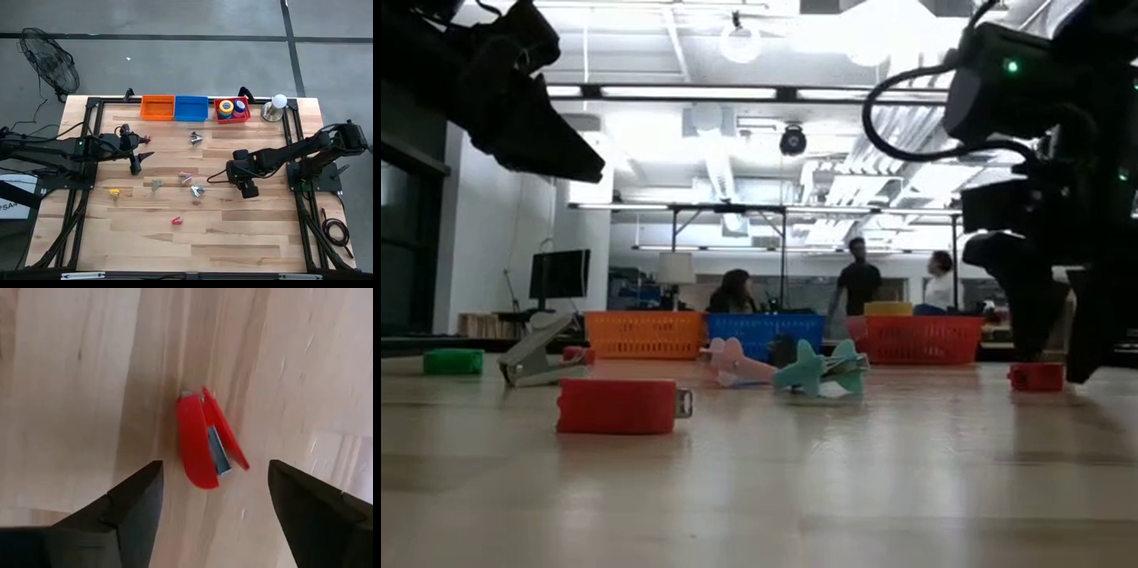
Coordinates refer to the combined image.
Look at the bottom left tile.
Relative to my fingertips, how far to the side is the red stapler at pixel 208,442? Left by 6 mm.
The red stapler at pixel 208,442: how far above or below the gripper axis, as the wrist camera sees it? Up by 13 mm.
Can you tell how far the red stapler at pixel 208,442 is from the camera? 104 mm.
